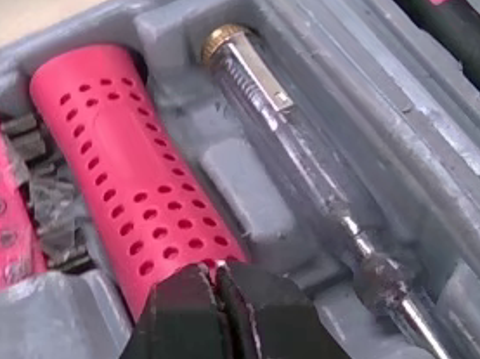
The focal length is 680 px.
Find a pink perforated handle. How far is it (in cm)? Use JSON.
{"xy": [160, 226], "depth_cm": 11.6}
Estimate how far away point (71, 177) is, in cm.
13.4
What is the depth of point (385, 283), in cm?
10.4
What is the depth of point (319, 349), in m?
0.076
